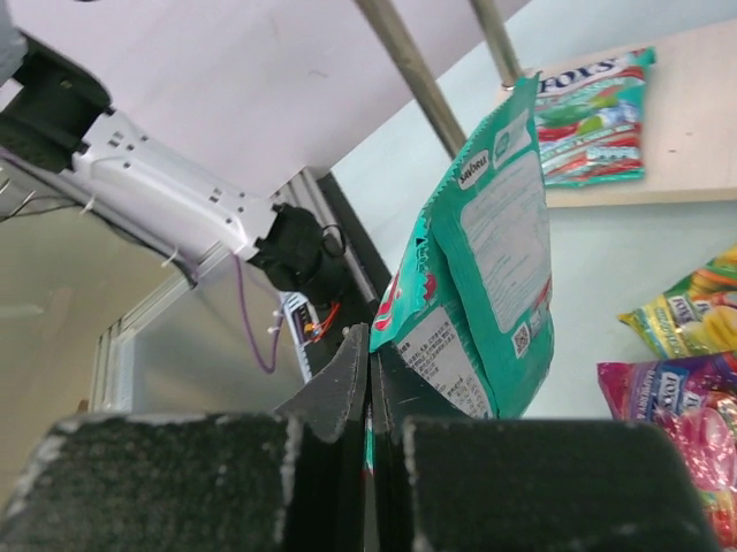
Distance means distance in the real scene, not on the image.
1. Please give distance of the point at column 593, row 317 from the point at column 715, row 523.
Roughly 17.6cm
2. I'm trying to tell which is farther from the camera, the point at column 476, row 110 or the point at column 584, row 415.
The point at column 476, row 110
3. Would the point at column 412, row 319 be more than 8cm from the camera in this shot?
Yes
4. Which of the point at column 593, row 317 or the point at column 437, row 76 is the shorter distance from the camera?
The point at column 593, row 317
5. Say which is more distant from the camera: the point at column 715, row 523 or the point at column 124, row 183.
The point at column 124, row 183
